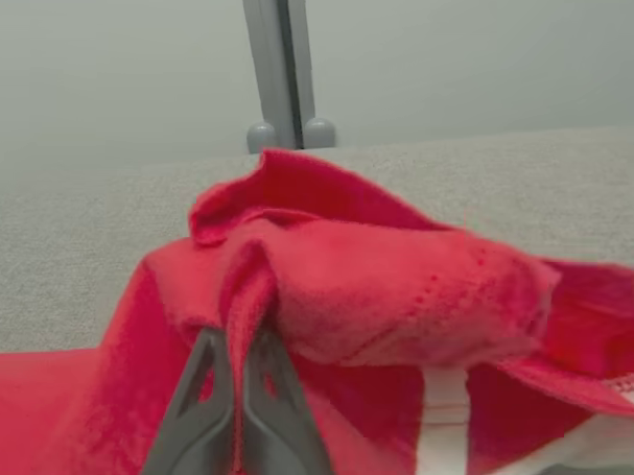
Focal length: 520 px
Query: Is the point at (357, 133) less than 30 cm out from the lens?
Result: No
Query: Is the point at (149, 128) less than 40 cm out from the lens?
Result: No
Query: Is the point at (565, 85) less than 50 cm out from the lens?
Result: No
